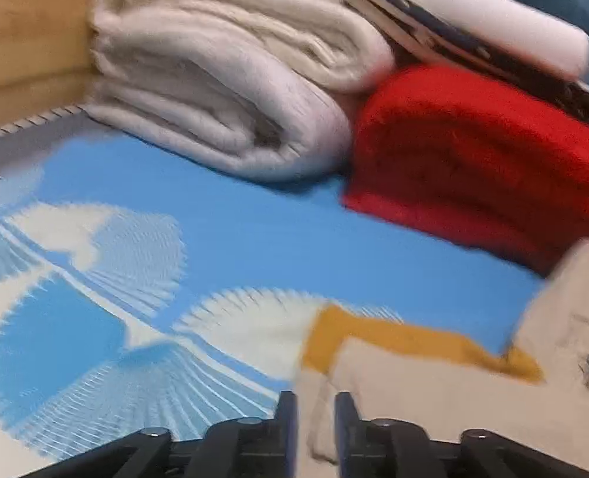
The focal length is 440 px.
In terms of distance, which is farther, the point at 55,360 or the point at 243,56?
the point at 243,56

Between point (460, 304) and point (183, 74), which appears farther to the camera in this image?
point (183, 74)

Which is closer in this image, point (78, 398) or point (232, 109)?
point (78, 398)

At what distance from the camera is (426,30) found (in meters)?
0.637

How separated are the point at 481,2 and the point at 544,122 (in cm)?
23.8

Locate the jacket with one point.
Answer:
(447,373)

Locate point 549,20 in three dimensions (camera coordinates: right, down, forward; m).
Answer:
(0.405, -0.376, 0.562)

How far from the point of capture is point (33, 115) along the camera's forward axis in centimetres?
77.8

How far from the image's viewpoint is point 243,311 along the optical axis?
0.423 metres

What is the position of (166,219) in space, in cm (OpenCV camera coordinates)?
(-16.5, -2.8, 54.9)

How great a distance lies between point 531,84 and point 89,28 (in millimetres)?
877

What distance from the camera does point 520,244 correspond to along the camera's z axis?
611 mm

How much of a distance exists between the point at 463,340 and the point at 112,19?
0.869 m

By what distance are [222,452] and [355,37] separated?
0.671 meters

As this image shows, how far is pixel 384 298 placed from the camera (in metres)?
0.487

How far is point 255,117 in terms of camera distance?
67.4cm

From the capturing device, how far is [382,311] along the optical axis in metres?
0.464

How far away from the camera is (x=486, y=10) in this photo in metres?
0.591
